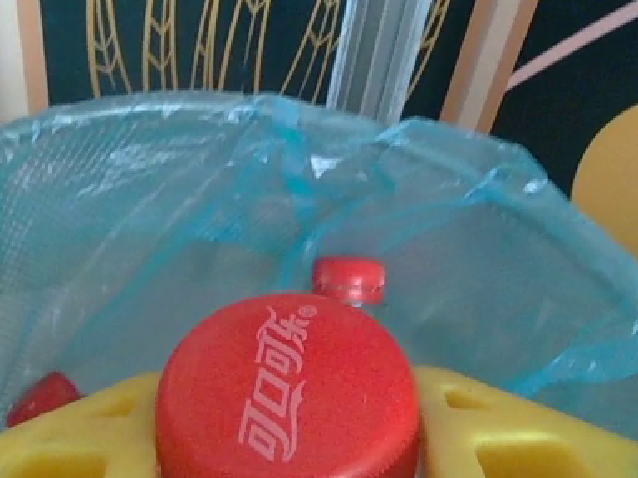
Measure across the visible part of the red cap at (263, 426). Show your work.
Physical size ≈ 2.9 cm
Edges: (157, 426), (419, 426)
Size in the image = 419 − 157 = 262 px
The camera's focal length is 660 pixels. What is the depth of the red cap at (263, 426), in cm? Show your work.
Distance = focal length × physical size / size in the image = 660 × 2.9 / 262 = 7.3 cm
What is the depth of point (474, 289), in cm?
23.3
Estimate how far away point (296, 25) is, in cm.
44.8
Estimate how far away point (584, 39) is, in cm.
35.8
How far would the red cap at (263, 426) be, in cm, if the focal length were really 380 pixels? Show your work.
Distance = focal length × physical size / size in the image = 380 × 2.9 / 262 = 4.2 cm
